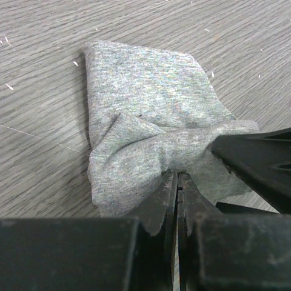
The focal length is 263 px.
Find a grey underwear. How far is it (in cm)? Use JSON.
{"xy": [148, 103], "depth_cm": 15.5}
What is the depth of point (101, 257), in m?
0.031
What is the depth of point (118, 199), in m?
0.132
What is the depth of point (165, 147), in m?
0.139
